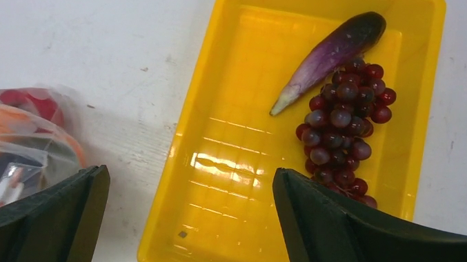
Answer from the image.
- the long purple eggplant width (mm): 36
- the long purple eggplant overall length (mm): 140
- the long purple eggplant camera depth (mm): 344
